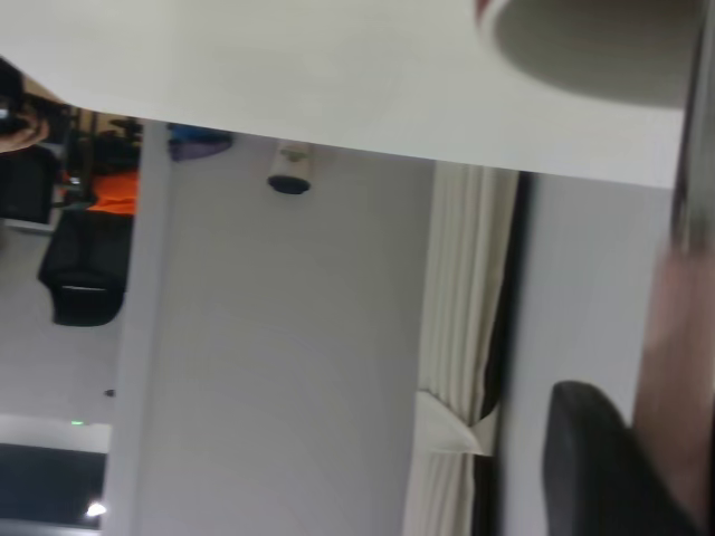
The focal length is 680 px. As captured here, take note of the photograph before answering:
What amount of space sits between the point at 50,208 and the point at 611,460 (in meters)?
3.16

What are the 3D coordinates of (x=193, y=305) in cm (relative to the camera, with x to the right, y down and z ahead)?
(-38.3, 6.6, 153.3)

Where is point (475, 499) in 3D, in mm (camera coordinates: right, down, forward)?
(204, 415, 1273)

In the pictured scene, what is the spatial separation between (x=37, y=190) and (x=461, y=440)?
90.62 inches

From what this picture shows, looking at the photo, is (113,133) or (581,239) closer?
(581,239)

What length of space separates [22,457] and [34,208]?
1.27 meters

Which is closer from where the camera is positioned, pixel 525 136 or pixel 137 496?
pixel 525 136

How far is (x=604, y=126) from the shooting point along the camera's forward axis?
19.54 inches

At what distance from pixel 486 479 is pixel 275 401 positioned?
0.49 metres

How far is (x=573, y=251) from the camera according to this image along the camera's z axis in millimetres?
989

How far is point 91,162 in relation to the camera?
3.17m

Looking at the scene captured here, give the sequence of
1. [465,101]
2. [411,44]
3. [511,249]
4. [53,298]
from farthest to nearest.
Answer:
[53,298], [511,249], [465,101], [411,44]

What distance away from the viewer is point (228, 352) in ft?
4.98

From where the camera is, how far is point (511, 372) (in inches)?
48.91

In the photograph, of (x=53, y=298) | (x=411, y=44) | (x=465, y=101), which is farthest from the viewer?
(x=53, y=298)

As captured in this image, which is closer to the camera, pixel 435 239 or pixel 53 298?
pixel 435 239

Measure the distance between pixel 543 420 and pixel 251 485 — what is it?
70.9cm

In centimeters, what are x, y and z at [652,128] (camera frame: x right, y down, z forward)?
(20.3, -10.4, 48.7)

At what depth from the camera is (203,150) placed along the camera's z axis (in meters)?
1.58

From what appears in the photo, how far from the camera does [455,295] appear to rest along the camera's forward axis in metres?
1.33

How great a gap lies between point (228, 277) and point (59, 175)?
191.8 centimetres

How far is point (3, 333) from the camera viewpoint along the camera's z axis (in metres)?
3.42

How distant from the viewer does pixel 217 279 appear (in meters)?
1.55
